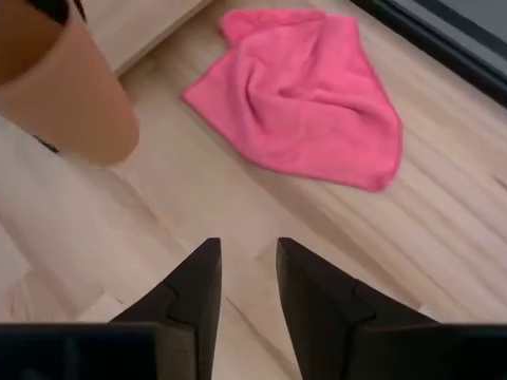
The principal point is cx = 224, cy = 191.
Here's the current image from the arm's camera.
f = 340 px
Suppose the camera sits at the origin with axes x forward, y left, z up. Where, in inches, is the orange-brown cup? 7.2, 3.8, 2.5
